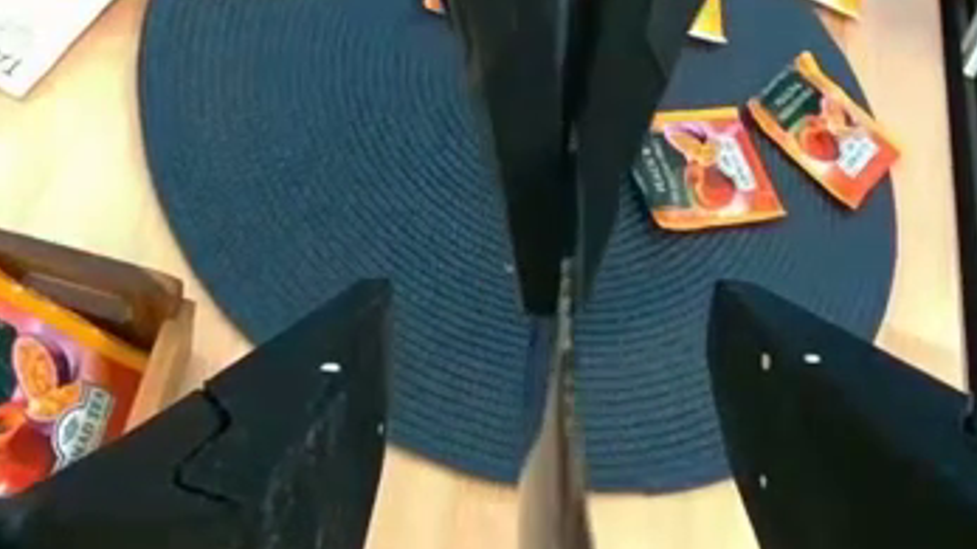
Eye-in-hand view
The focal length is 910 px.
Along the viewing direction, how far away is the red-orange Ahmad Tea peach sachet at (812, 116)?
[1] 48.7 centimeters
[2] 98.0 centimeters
[1] 48.7 centimeters
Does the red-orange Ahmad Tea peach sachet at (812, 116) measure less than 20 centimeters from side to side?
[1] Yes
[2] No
[1] Yes
